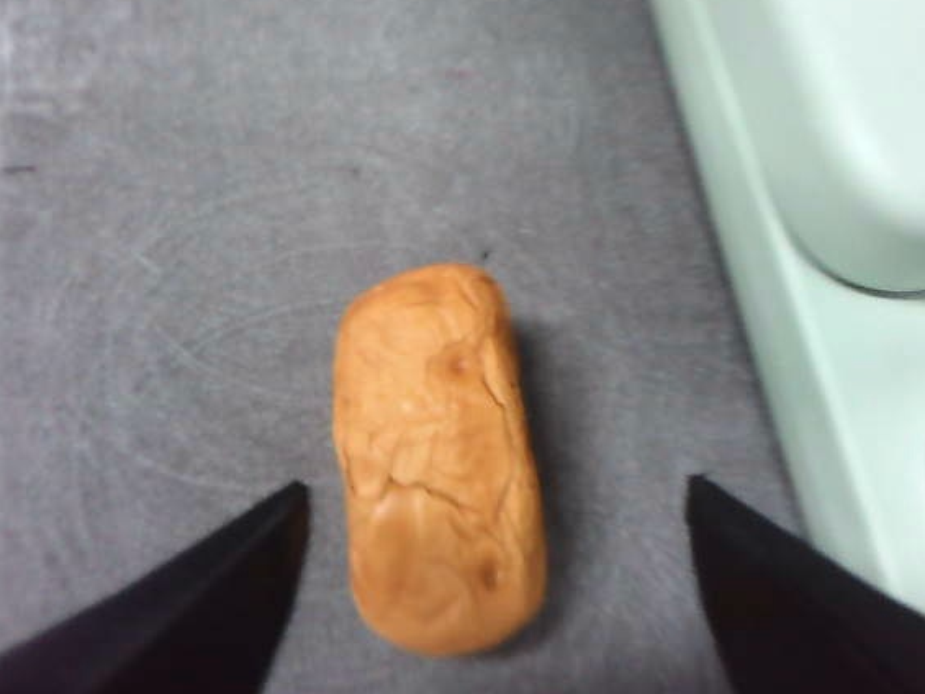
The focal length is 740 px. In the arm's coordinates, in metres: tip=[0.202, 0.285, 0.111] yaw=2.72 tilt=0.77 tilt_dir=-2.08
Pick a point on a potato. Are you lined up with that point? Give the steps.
Potato: at (439, 452)
Going straight down, the gripper lands at: (483, 534)
Gap right in the picture ≈ -0.010 m
Gap up in the picture ≈ 0.017 m
Picture right, in the arm's axes = (cos(yaw), sin(yaw)) = (cos(2.72), sin(2.72)) = (-0.912, 0.409)
Picture up, in the arm's axes = (-sin(yaw), cos(yaw)) = (-0.409, -0.912)
Move = gap right · picture right + gap up · picture up = -0.010 · (-0.912, 0.409) + 0.017 · (-0.409, -0.912) = (0.002, -0.020) m
Goal = tip + move = (0.202, 0.285) + (0.002, -0.020) = (0.204, 0.265) m
Distance to move = √(0.002² + (-0.020)²) = 0.02010 m
Lined up (within 0.02 m)? 0.02010 ≥ 0.02, so no
